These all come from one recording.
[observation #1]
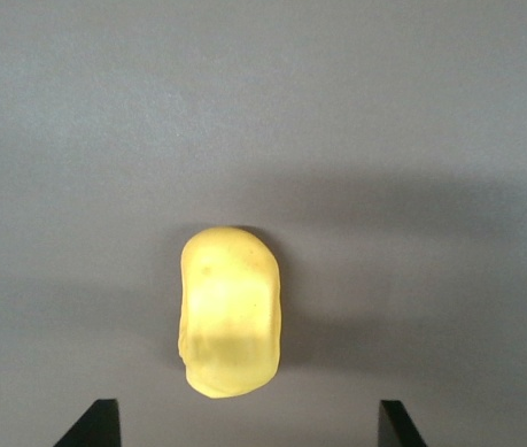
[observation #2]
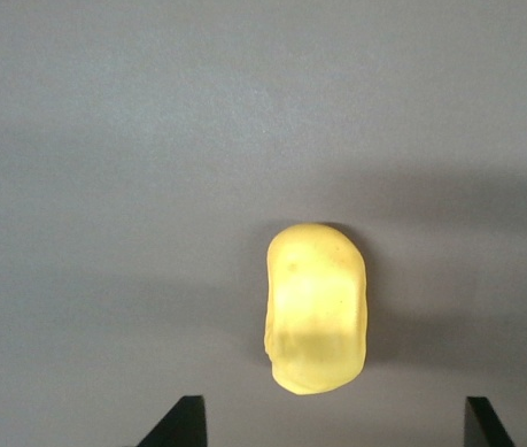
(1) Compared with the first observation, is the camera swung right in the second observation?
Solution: no
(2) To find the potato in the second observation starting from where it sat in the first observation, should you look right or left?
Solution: right
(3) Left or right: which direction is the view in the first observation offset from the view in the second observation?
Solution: right
